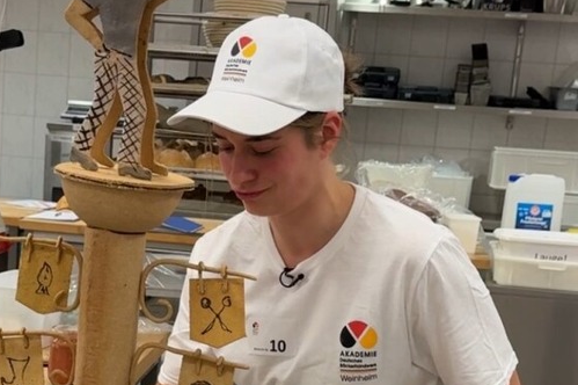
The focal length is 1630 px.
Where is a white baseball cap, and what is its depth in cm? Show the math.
Pixel: (270, 77)
Edges: (168, 121), (337, 46)
Size in pixels = √((337 - 168)² + (121 - 46)²) = 185 px
Actual size ≈ 23.7 cm
Depth = focal length · actual size / size in pixels = 1630 · 23.7 / 185 = 208.8 cm
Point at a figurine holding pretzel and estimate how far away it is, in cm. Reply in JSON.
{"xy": [125, 28], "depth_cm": 177.4}
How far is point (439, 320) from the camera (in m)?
2.256
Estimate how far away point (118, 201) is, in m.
1.752
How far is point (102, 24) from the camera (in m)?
1.781
